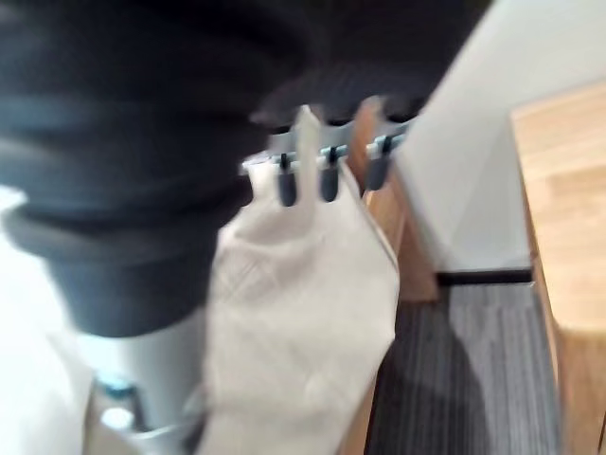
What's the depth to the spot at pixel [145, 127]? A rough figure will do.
Roughly 0.05 m from the viewpoint.

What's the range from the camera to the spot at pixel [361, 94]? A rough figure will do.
Around 0.09 m.

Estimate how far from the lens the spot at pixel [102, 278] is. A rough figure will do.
It's roughly 0.07 m from the lens.

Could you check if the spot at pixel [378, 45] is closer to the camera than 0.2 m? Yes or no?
Yes

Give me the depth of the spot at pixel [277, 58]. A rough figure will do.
The depth is 0.06 m.

